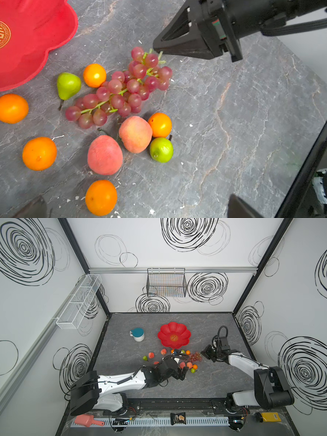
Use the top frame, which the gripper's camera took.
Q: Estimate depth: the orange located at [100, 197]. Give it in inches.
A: It's 7.4 in away.
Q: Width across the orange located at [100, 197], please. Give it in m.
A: About 0.033 m, judging by the image.
